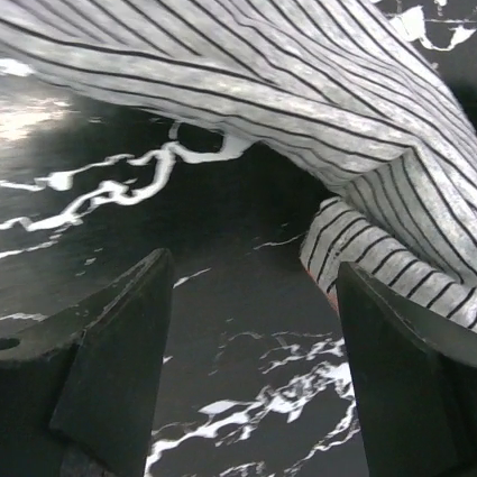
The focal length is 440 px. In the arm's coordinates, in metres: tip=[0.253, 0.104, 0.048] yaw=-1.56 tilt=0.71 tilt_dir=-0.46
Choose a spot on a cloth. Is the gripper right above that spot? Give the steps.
Cloth: at (245, 38)
Where the gripper would land: (218, 237)
Gap right in the picture ~ 0.003 m
Gap up in the picture ~ 0.075 m
Picture right, in the arm's axes = (cos(yaw), sin(yaw)) = (cos(-1.56), sin(-1.56)) = (0.011, -1.000)
Picture up, in the arm's axes = (-sin(yaw), cos(yaw)) = (1.000, 0.011)
Move = gap right * picture right + gap up * picture up = 0.003 * (0.011, -1.000) + 0.075 * (1.000, 0.011) = (0.075, -0.002) m
Goal = tip + move = (0.253, 0.104) + (0.075, -0.002) = (0.328, 0.102) m
Length of the move = sqrt(0.075**2 + (-0.002)**2) = 0.075 m
Lined up (within 0.02 m)? 0.075 >= 0.02, so no
